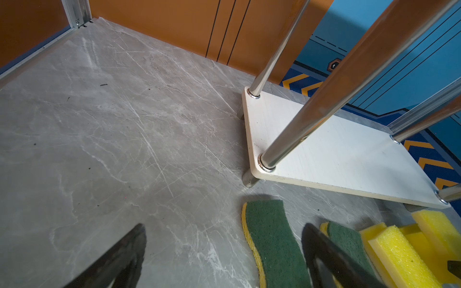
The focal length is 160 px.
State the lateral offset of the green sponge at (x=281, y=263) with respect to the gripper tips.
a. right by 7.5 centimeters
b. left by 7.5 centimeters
a.

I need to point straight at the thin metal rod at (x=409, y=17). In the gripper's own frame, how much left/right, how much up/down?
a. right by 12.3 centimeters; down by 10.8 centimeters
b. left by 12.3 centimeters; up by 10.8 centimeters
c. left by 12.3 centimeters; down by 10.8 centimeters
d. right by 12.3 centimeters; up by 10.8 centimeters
d.

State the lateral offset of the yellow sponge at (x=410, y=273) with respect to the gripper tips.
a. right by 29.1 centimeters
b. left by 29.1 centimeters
a.

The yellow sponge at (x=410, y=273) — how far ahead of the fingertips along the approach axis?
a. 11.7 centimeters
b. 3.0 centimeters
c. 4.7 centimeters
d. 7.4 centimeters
d.

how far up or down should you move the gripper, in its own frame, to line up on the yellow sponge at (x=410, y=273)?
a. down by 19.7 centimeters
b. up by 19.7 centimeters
a.

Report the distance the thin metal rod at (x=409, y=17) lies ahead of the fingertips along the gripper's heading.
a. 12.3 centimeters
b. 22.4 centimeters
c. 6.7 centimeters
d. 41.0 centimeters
c.

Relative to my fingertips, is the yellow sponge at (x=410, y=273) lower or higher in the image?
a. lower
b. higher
a.

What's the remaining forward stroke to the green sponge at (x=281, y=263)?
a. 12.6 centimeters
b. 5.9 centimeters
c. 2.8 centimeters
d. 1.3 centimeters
b.

